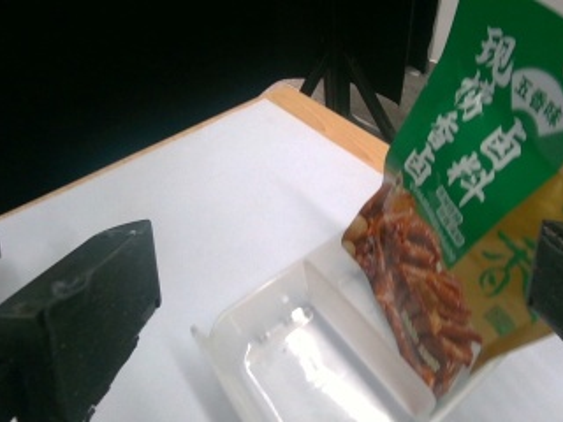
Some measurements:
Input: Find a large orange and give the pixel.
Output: I can't see the large orange here.
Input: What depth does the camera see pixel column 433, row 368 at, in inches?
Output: ~9.6 inches
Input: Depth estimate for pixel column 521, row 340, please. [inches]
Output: ~7.2 inches
